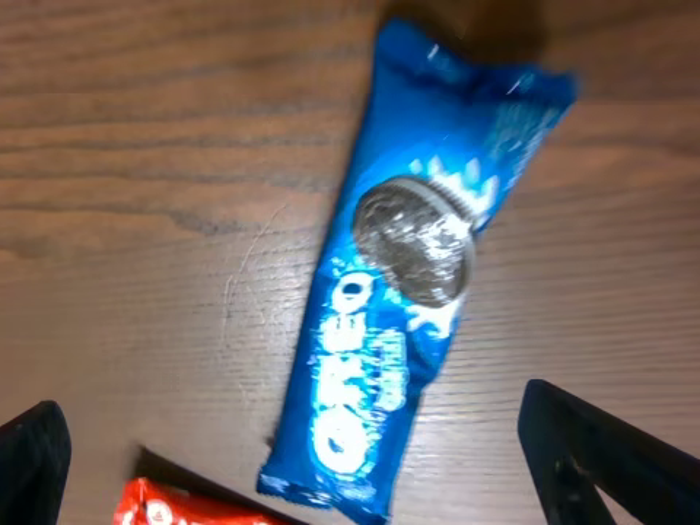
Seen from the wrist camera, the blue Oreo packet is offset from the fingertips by 5.3 centimetres to the right.
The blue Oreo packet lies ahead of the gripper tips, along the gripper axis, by 7.4 centimetres.
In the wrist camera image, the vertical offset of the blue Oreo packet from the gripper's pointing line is 5.2 centimetres up.
